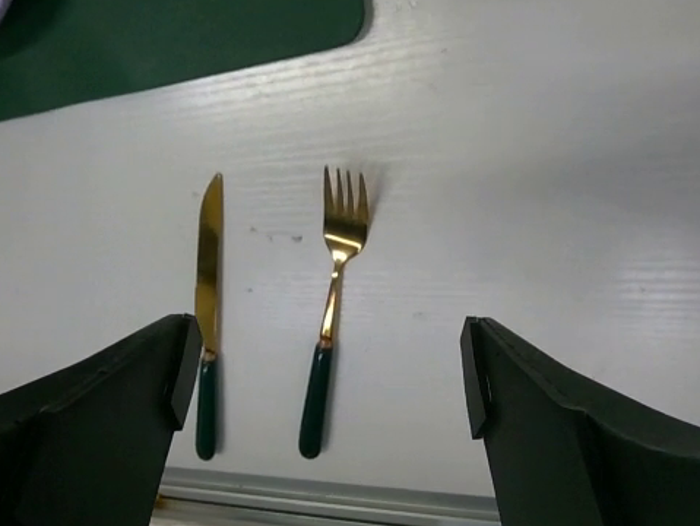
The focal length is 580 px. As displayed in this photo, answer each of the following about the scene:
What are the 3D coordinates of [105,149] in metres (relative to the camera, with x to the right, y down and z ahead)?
(-0.141, -0.065, 0.329)

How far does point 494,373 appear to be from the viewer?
0.125 m

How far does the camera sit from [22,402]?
88mm

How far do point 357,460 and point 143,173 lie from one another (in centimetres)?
21.5

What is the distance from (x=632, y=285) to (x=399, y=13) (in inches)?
6.45

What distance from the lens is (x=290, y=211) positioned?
30.7cm

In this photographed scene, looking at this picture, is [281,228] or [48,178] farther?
[48,178]

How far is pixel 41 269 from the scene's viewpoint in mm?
381

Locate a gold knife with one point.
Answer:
(208, 317)

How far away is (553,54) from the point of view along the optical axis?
0.789ft

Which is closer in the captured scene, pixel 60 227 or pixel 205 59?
pixel 205 59

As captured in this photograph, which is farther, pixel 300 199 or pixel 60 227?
pixel 60 227

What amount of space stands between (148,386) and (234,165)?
7.99 inches

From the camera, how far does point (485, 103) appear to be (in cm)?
25.6

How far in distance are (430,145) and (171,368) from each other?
0.177m

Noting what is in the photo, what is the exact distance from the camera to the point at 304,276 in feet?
1.047

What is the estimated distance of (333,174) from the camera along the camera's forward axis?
0.958ft

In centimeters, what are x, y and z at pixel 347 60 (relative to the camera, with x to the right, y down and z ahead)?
(-0.1, -9.5, 26.8)
